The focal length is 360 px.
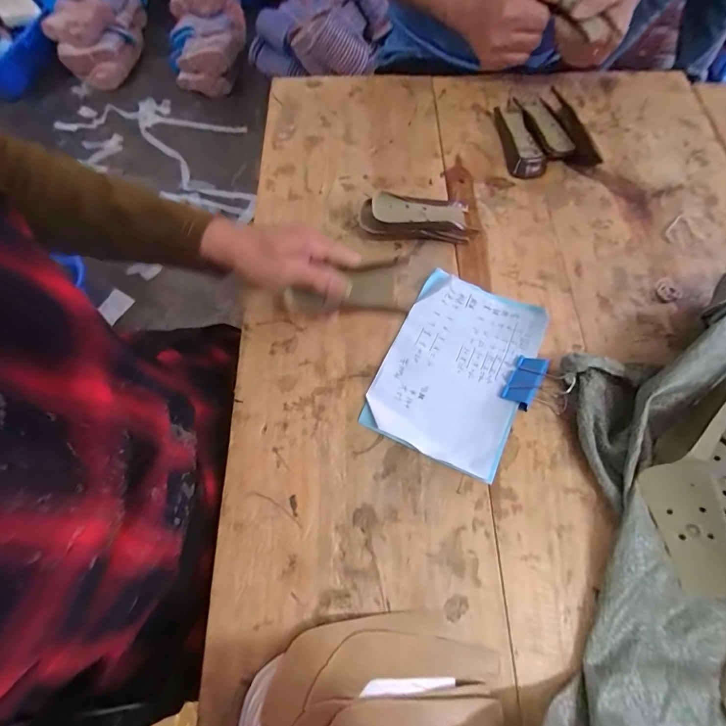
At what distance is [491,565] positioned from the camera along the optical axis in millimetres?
303

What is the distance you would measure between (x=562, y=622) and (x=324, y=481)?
0.221m

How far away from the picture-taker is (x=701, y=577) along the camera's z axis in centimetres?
28.6

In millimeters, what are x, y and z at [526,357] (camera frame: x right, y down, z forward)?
(165, -6, 367)

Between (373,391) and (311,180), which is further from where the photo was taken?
(311,180)

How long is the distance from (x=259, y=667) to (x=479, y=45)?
2.320 feet

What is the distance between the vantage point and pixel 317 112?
0.494 meters

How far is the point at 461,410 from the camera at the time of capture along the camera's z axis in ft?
1.131

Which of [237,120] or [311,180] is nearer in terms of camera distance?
[311,180]

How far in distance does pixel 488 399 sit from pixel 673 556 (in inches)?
7.35

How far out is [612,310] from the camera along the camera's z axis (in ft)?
1.299

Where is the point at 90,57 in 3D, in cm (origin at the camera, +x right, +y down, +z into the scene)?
(-108.1, -121.3, 144.5)

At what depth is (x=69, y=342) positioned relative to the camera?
0.650 feet

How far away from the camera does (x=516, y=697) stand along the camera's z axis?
269mm

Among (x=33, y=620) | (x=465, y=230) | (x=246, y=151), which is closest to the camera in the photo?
(x=33, y=620)

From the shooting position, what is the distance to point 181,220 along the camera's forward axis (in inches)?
11.50

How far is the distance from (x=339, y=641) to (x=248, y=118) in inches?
68.94

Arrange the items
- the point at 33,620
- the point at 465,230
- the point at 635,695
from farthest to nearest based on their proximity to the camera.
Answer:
the point at 465,230, the point at 635,695, the point at 33,620

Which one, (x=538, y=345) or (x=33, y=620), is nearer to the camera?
(x=33, y=620)

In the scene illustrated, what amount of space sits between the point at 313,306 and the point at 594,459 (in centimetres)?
28.6

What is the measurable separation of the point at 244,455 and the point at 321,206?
30.4 cm

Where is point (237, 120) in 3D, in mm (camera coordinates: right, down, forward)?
(-507, -981, 1472)

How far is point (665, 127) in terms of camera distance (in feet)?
1.697
